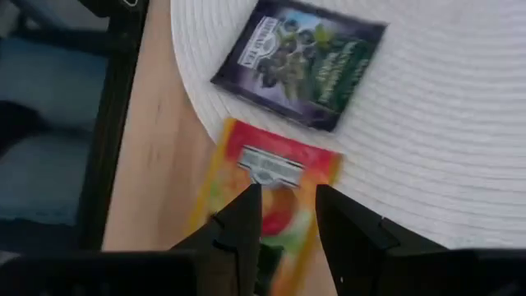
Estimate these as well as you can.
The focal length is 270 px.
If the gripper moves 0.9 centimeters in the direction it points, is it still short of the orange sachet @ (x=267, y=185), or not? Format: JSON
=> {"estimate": true}
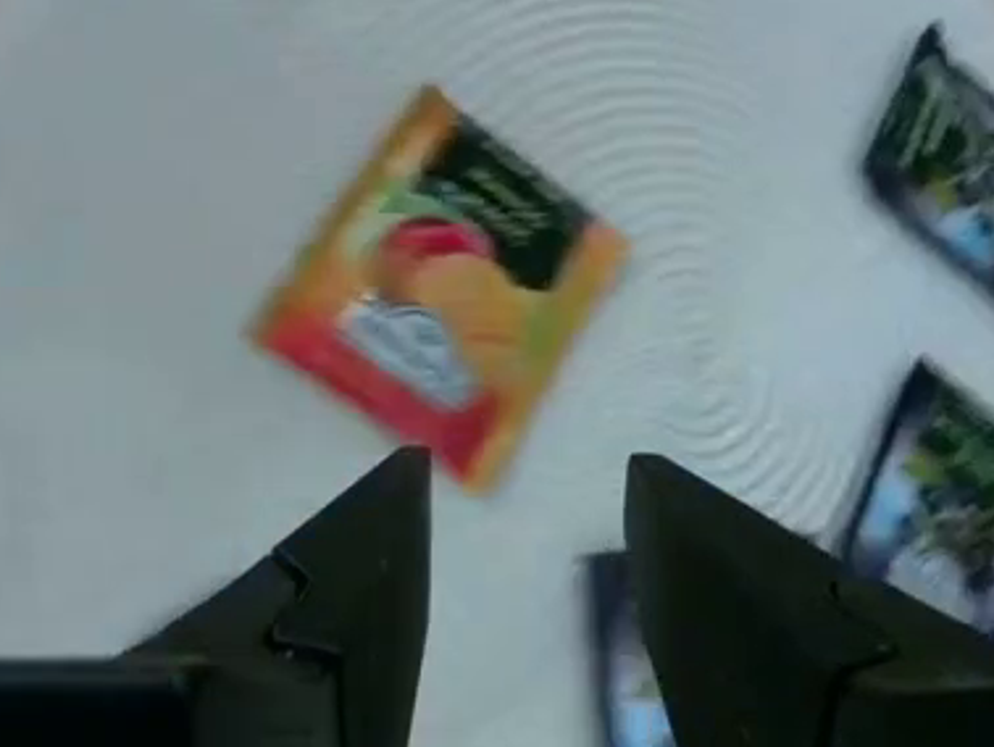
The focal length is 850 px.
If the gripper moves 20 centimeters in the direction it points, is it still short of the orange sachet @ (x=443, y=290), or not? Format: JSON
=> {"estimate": false}
